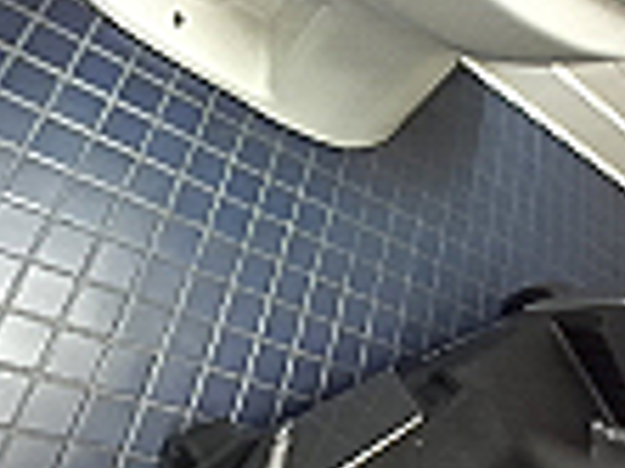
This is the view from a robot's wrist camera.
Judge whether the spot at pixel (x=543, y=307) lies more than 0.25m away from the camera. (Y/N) Y.
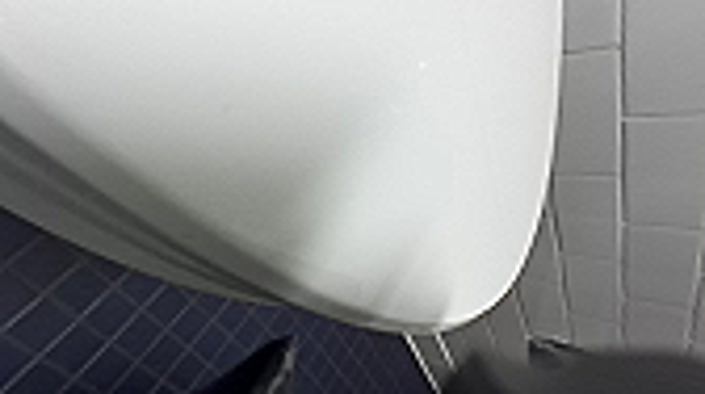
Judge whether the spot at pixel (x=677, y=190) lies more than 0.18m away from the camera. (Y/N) Y.
